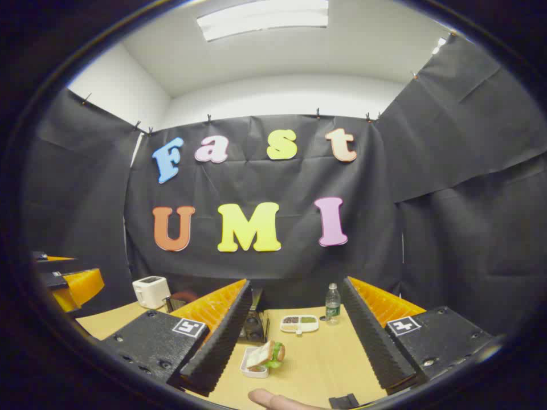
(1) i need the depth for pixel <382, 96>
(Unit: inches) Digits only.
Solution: 57.2
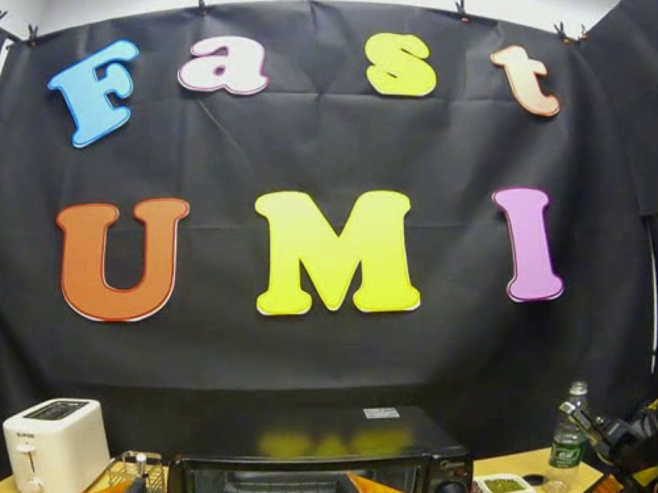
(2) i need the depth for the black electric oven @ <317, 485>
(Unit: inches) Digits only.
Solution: 21.3
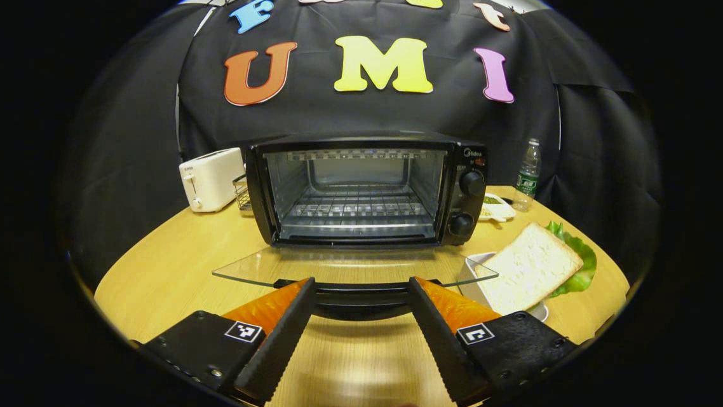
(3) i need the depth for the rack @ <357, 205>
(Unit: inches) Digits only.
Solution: 15.3
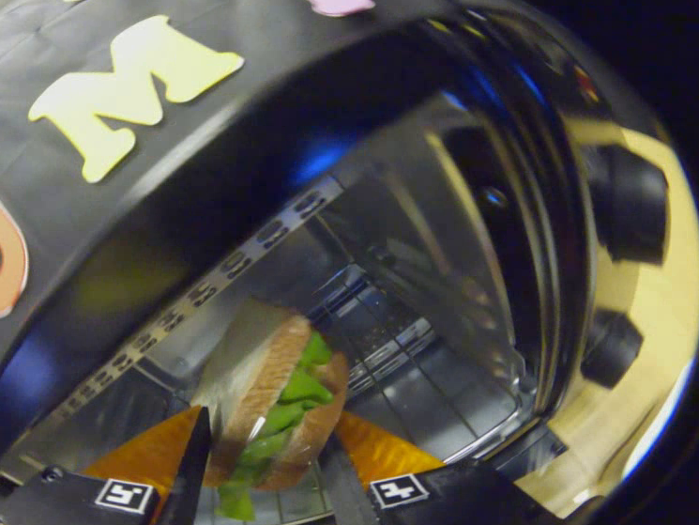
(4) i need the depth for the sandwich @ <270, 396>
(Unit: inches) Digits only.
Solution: 3.3
